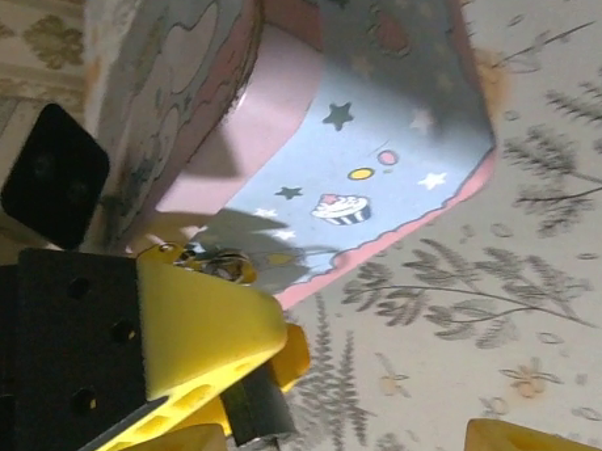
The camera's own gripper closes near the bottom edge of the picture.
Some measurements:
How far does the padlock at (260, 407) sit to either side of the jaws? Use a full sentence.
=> Lining my fingers up with the padlock at (260, 407) takes a sideways move of 2.2cm left.
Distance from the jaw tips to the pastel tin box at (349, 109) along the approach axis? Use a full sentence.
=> Along where the gripper points, the separation between its tips and the pastel tin box at (349, 109) is 3.7cm.
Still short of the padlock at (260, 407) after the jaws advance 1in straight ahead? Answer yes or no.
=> yes
